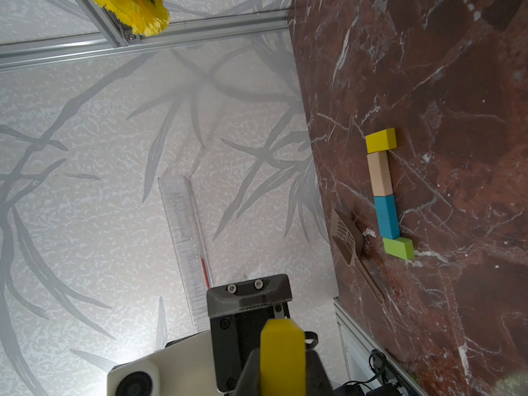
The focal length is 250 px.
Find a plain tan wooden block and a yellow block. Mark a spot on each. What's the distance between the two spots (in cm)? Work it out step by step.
Plain tan wooden block: pixel (378, 167), depth ~ 35.0 cm
Yellow block: pixel (381, 141), depth ~ 33.4 cm
Difference in the image plane ~ 3.0 cm
Depth difference = 35.0 - 33.4 = 1.6 cm
Total distance = sqrt(difference in the image plane**2 + depth difference**2) = sqrt(3.0**2 + 1.6**2) = 3.4 cm
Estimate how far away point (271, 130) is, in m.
0.661
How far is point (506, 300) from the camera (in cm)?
23.0
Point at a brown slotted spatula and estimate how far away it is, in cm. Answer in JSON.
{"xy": [347, 237], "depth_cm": 50.5}
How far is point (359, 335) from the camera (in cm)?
61.7
